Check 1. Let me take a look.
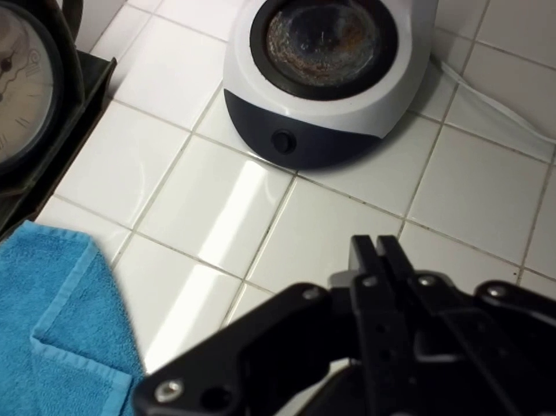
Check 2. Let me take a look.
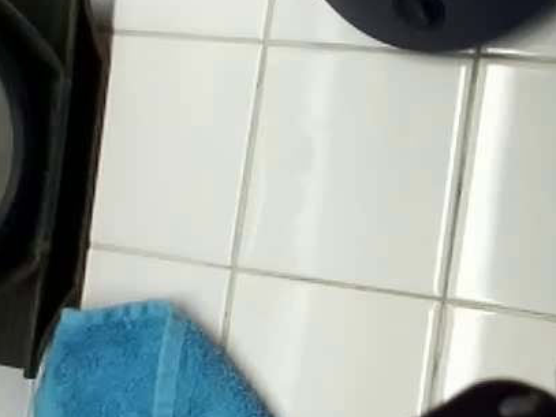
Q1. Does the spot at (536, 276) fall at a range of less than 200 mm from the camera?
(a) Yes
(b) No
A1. b

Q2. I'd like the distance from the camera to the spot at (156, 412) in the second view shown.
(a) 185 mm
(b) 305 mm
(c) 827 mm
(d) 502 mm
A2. d

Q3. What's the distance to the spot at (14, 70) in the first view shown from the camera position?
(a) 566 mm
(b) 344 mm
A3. b

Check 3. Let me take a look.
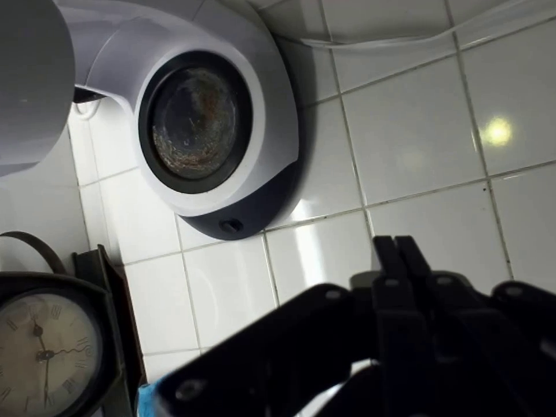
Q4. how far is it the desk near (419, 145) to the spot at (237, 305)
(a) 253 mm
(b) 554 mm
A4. a

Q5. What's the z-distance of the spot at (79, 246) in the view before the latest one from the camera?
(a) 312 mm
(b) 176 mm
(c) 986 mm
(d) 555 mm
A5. d

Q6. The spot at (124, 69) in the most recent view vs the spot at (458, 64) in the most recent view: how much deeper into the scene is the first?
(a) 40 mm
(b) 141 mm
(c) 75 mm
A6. c

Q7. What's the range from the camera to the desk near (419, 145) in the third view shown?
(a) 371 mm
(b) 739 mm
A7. a

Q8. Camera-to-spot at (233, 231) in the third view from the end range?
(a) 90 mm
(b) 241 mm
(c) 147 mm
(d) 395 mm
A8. d

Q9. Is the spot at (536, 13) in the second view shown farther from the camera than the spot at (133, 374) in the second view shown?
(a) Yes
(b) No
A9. b

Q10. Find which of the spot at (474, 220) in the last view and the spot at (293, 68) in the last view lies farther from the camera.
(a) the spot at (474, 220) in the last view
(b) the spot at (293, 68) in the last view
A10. b

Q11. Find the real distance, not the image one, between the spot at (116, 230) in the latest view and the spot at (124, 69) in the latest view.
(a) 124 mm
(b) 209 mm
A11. b

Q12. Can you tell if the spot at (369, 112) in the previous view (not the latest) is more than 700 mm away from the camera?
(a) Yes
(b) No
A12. b

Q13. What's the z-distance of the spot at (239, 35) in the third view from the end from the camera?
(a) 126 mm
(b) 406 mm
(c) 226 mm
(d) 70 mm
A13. b

